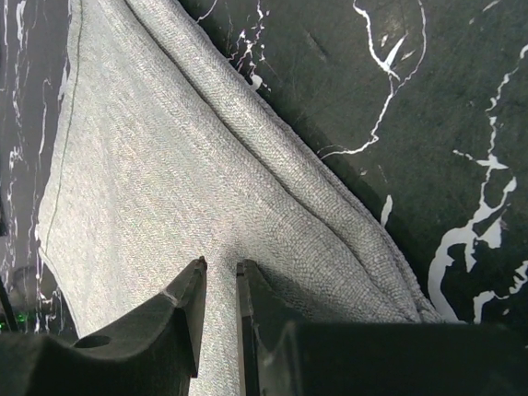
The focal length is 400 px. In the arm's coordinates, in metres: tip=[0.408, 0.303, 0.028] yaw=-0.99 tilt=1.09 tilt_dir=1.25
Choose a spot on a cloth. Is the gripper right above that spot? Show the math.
Cloth: at (188, 179)
Where the gripper would land: (236, 264)
Offset right in the image ≈ -0.032 m
Offset up in the image ≈ 0.033 m
Image right, in the arm's axes = (cos(yaw), sin(yaw)) = (cos(-0.99), sin(-0.99)) = (0.549, -0.836)
Image up, in the arm's axes = (-sin(yaw), cos(yaw)) = (0.836, 0.549)
Move = offset right × image right + offset up × image up = -0.032 × (0.549, -0.836) + 0.033 × (0.836, 0.549) = (0.010, 0.045) m
Target = tip + move = (0.408, 0.303) + (0.010, 0.045) = (0.418, 0.348) m
Length of the move = √(0.010² + 0.045²) = 0.046 m
Lined up (within 0.02 m)? 0.046 ≥ 0.02, so no
